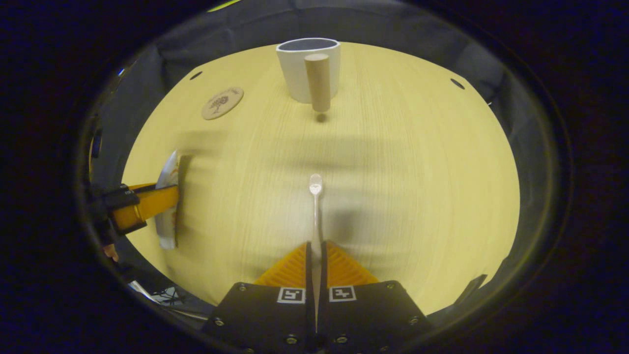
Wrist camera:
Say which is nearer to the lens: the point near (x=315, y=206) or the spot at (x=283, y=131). The point near (x=315, y=206).
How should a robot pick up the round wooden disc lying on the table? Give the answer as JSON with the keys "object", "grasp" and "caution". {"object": "round wooden disc", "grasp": "pinch it by opposite edges from above", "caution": "it lies flat, so bring the fingertips down close to the table without pressing hard"}
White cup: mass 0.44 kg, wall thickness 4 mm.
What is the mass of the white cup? 0.44 kg
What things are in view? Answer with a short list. table, white cup, wooden handle, round wooden disc, thin pale stick-like tool, grippers, pale object held at left
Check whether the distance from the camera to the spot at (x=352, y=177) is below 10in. Yes.
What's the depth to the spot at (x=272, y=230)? Approx. 6.2in.
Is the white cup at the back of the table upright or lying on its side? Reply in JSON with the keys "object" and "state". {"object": "white cup", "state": "upright"}
